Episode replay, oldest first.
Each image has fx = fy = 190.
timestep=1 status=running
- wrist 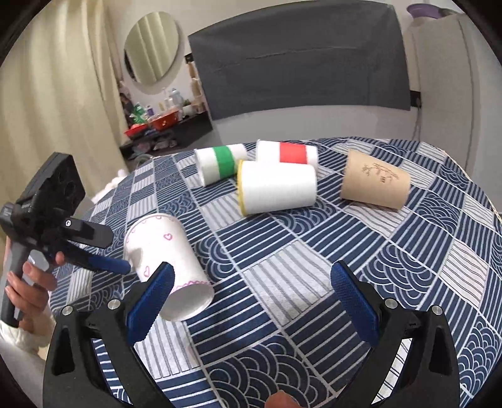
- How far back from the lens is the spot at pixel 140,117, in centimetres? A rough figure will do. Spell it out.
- one hundred fourteen centimetres
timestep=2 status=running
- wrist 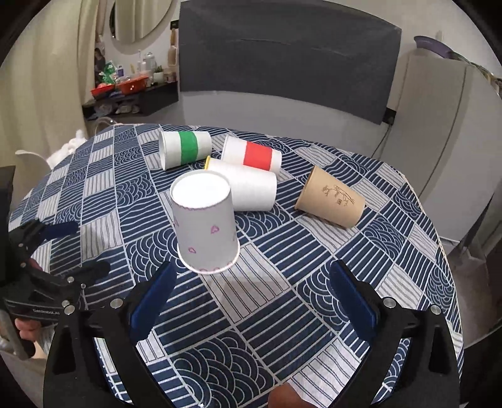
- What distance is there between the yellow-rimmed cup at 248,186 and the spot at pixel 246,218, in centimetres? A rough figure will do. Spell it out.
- five centimetres
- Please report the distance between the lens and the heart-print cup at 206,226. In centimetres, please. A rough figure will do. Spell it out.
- sixteen centimetres
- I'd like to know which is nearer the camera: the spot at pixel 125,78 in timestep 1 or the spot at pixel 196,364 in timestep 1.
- the spot at pixel 196,364 in timestep 1
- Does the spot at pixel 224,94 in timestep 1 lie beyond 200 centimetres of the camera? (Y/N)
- N
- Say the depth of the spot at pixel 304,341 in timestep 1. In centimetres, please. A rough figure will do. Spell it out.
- twelve centimetres
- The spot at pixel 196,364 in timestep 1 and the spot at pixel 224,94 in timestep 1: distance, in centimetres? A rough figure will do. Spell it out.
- one hundred sixteen centimetres
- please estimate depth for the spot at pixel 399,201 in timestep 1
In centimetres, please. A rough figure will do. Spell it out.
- eighteen centimetres
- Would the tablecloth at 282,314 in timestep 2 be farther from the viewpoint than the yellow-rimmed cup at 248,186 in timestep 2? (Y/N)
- N
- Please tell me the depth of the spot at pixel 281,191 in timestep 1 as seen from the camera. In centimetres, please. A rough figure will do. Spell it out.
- twenty-two centimetres
